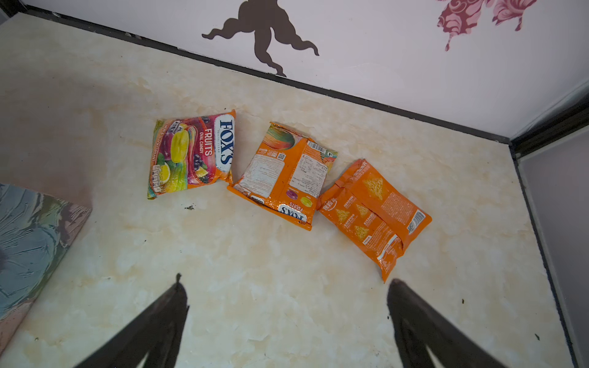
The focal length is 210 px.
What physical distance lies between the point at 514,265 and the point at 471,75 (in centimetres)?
32.2

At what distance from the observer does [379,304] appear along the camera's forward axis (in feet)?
0.936

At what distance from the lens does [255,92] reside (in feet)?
1.400

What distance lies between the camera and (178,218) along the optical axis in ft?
1.008

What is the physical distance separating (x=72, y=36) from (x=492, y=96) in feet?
2.914

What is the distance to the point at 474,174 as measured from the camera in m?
0.393

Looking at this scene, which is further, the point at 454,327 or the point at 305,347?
the point at 305,347

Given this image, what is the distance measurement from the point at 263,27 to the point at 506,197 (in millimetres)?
549

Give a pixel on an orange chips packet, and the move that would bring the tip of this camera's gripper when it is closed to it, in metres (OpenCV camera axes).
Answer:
(376, 213), offset (0.139, 0.005, 0.219)

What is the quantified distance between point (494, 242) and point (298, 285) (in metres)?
0.332

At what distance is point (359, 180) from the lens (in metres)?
0.341

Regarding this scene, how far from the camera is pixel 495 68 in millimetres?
378

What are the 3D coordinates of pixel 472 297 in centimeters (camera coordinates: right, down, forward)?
(27.3, 16.8, 30.0)

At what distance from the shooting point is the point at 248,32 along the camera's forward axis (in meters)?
0.425

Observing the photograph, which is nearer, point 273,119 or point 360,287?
point 360,287

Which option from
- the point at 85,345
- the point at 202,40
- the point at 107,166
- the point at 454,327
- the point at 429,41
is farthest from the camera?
the point at 202,40

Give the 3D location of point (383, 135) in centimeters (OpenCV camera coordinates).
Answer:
(19.5, -7.3, 41.2)

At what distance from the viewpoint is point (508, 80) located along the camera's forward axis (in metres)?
0.388
